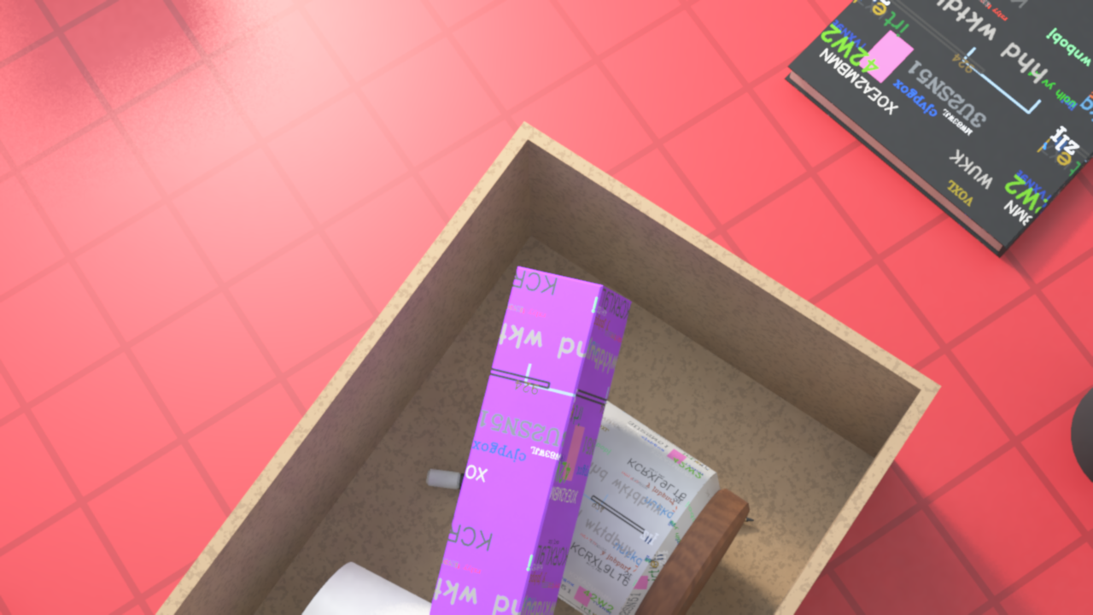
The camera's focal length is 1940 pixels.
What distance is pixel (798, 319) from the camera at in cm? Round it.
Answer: Approximately 78 cm
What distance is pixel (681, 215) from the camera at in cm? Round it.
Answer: Approximately 91 cm
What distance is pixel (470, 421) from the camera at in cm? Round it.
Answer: Approximately 88 cm
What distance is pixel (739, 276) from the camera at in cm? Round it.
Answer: Approximately 78 cm
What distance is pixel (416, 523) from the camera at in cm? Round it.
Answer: Approximately 87 cm
